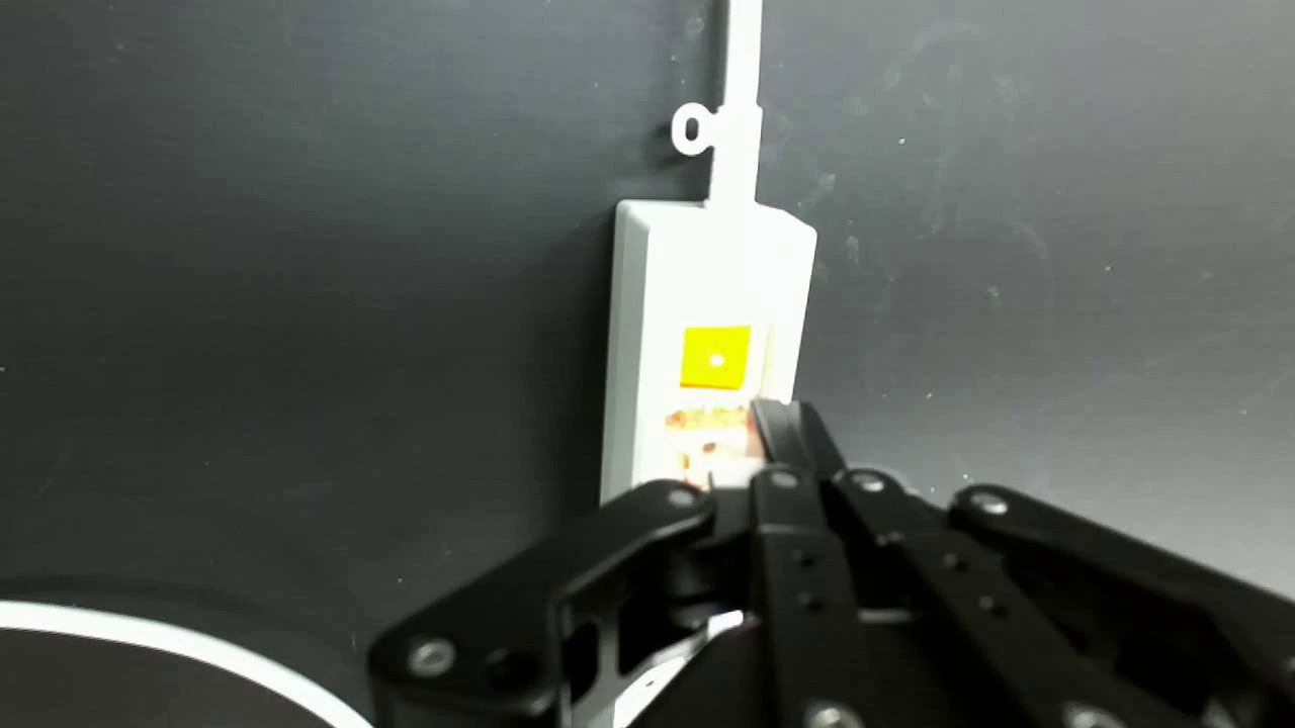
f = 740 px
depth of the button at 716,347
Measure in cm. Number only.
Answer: 22.0
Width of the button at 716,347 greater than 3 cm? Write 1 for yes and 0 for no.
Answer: 0
